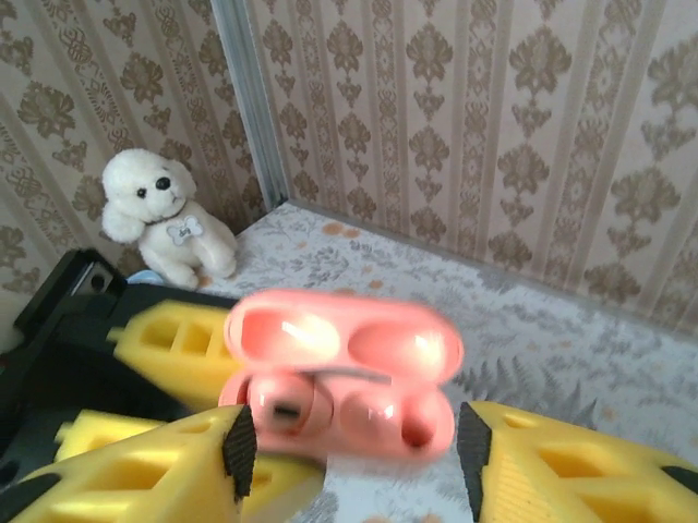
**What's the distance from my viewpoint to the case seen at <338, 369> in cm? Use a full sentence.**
The range from the camera to the case seen at <338, 369> is 11.0 centimeters.

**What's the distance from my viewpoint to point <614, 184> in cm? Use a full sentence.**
The range from the camera to point <614, 184> is 50.1 centimeters.

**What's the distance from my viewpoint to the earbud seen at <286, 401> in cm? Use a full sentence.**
The range from the camera to the earbud seen at <286, 401> is 10.6 centimeters.

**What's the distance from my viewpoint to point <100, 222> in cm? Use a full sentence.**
The range from the camera to point <100, 222> is 65.9 centimeters.

